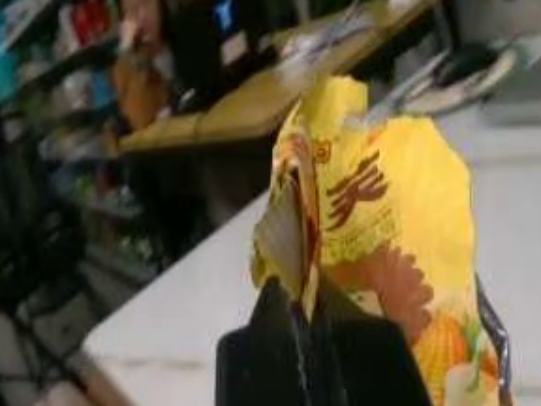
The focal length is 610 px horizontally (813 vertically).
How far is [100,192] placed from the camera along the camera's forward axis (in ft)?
11.842

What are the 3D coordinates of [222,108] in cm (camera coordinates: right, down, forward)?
(-15.8, -22.5, 199.1)

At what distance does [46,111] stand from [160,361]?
11.957 feet

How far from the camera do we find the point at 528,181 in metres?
0.681

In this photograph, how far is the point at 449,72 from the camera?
1041 millimetres

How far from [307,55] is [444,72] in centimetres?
87.3

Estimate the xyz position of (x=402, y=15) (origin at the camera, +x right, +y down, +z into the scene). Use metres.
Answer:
(0.381, -0.402, 1.858)

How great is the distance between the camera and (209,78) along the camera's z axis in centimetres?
209.1

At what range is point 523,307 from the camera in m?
0.515

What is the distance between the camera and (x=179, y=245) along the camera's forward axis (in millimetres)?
2605

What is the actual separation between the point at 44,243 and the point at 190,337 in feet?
8.986

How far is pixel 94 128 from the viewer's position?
3522 mm

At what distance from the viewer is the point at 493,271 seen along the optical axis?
576 mm

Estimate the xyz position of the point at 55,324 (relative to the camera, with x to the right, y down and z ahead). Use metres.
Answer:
(-1.251, 0.523, 3.424)

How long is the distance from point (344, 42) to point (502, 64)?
0.891 meters

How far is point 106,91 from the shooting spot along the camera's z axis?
3.214 meters
